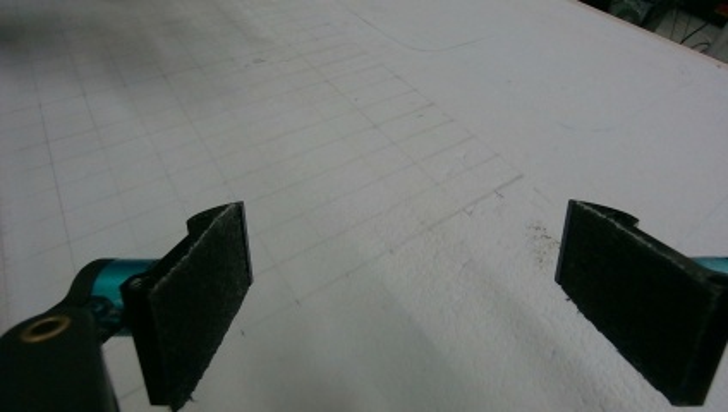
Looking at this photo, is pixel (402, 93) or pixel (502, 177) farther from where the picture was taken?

pixel (402, 93)

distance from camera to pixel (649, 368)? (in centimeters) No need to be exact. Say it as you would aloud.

seven centimetres

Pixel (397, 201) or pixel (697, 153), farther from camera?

pixel (697, 153)

